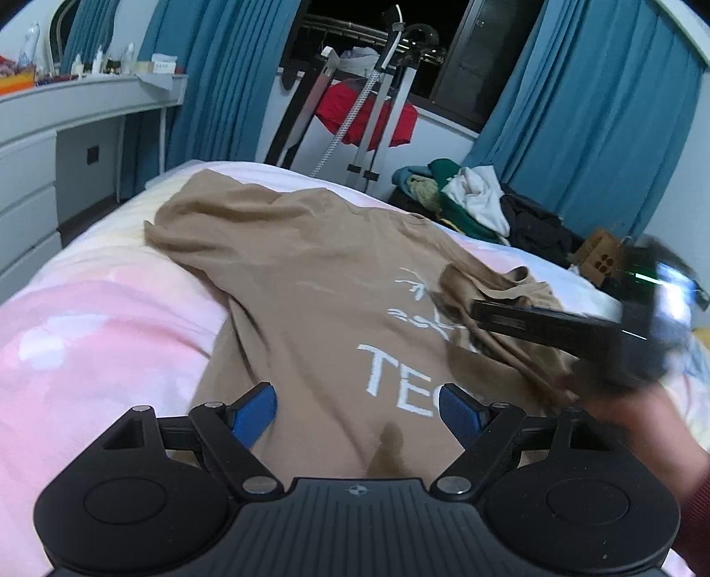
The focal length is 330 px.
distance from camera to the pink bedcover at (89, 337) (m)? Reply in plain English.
The camera's distance to the pink bedcover at (89, 337) comes out to 0.173 m.
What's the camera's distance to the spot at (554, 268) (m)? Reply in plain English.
Looking through the camera, the spot at (554, 268) is about 0.617 m away.
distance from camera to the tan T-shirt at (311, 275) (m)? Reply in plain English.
Looking through the camera, the tan T-shirt at (311, 275) is about 0.294 m away.
